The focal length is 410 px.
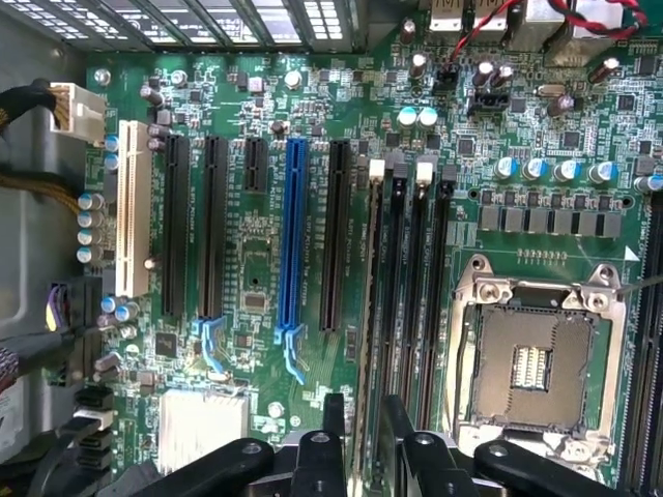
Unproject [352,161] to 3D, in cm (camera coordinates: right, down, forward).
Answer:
(1.1, -4.4, 19.6)

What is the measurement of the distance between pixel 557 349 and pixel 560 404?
0.027 metres

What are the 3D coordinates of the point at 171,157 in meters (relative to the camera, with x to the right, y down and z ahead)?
(-0.077, -0.046, 0.197)

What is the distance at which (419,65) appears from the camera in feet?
0.584

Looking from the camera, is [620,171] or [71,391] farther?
[71,391]

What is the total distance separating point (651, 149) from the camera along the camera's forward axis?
7.03 inches

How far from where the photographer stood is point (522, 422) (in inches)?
7.57

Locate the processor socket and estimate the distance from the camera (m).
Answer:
[528,362], 0.191 m

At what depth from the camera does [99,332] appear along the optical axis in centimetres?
21.7

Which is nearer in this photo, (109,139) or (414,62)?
(414,62)

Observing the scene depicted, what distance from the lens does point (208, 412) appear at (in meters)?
0.204

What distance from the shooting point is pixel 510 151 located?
186 mm

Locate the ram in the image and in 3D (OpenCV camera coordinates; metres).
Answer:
(372, 301), at (0.020, 0.023, 0.197)

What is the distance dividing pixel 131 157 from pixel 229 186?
4.8 cm

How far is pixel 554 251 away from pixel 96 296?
9.00 inches

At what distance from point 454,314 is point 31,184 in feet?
0.674

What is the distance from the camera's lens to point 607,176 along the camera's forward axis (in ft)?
0.570

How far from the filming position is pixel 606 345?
186mm
